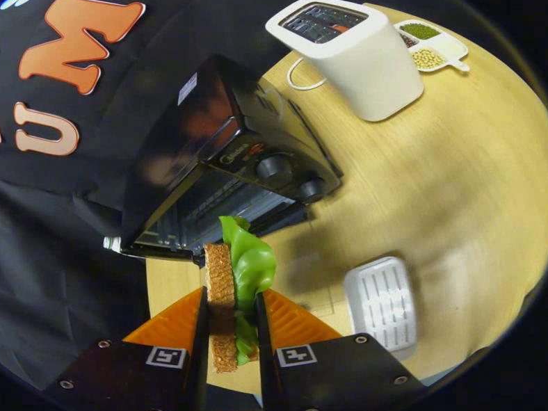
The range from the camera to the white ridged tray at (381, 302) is 230 mm.
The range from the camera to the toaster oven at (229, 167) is 192 mm.
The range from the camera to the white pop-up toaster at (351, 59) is 176 mm.
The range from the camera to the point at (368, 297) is 242 mm.
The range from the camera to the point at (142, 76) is 437 mm.
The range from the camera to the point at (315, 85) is 369 mm.
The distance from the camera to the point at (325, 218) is 309 mm.
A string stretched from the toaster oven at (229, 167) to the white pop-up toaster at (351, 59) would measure 180 mm.
